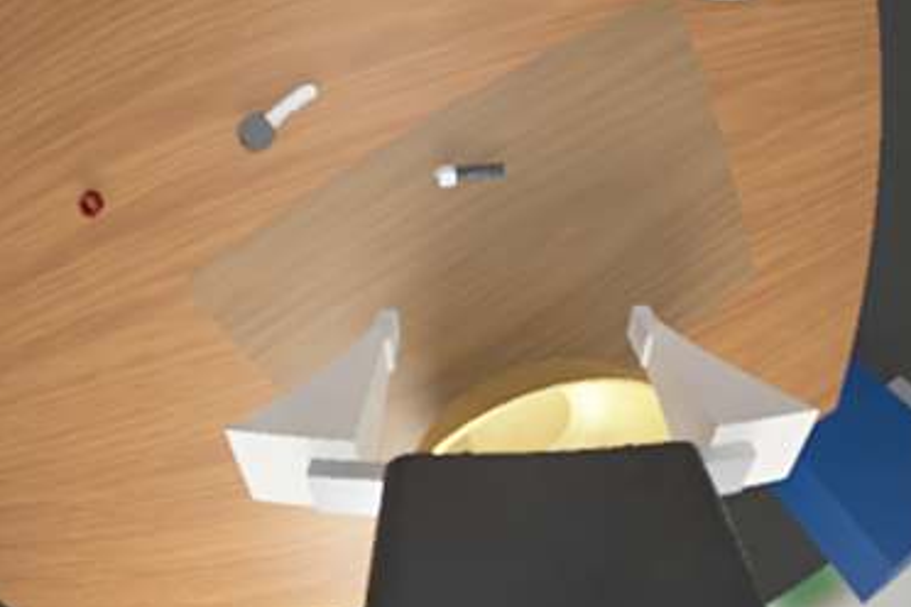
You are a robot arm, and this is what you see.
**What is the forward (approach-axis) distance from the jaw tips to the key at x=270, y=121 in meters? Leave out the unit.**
0.085

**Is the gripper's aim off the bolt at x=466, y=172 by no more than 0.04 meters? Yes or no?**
Yes

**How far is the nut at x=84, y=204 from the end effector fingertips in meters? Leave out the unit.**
0.227

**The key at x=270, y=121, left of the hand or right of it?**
left

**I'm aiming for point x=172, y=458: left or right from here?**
left

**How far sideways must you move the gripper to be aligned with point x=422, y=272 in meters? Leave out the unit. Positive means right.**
-0.041

